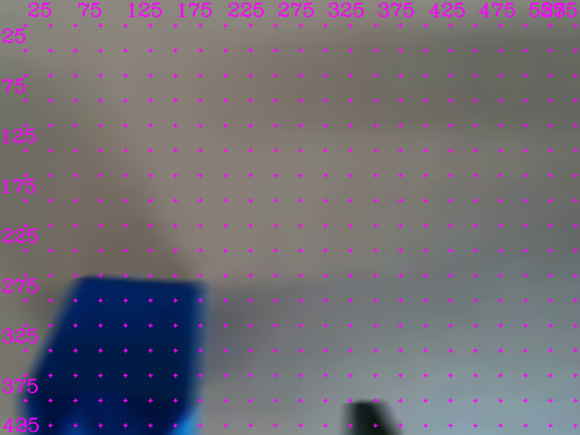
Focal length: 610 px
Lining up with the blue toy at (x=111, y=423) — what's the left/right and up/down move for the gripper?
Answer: left 1.6 cm, down 0.1 cm
